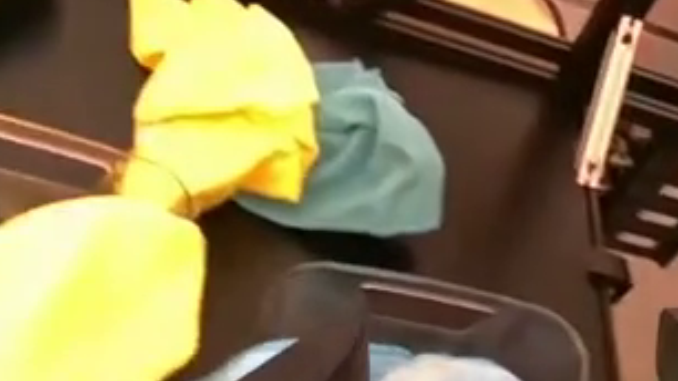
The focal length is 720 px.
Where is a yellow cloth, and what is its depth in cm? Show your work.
Pixel: (227, 100)
Opposite edges: (141, 96), (315, 106)
Span in pixels = sqrt((315 - 141)^2 + (106 - 96)^2) = 174 px
Actual span: about 10.8 cm
Depth = focal length * actual span / span in pixels = 720 * 10.8 / 174 = 44.7 cm
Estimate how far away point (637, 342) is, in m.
1.681
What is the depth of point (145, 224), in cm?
30.9
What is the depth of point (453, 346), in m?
0.487
